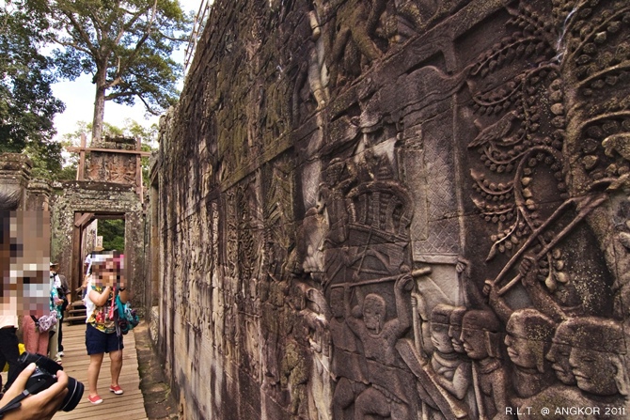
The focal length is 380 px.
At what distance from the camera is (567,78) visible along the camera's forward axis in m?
1.06

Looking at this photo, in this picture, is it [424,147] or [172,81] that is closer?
[424,147]

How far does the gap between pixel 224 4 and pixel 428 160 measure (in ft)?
12.3

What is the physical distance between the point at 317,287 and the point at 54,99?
73.4ft

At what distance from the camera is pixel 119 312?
17.9 feet

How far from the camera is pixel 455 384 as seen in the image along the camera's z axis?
133 cm

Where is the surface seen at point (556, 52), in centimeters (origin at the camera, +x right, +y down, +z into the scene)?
(69, -45, 109)

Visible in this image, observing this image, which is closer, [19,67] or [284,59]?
[284,59]

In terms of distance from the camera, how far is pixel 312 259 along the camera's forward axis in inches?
91.4

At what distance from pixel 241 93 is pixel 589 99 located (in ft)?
10.3

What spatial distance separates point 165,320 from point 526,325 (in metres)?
8.23

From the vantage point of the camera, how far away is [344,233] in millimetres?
1993

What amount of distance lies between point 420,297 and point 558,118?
0.79 m

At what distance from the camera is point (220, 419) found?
3.93 meters

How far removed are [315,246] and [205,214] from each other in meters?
3.07

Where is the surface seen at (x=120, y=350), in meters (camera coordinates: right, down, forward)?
(-2.90, 2.11, 5.69)

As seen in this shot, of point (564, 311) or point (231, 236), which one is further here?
point (231, 236)

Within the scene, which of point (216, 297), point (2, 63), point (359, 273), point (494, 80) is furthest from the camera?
point (2, 63)

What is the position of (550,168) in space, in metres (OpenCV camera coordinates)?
(0.68, -0.12, 1.11)

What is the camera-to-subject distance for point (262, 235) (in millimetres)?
3105

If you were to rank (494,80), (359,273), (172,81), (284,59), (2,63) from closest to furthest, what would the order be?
(494,80) → (359,273) → (284,59) → (2,63) → (172,81)

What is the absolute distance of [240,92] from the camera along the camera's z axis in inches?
146

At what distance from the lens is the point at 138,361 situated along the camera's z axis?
8.57 meters
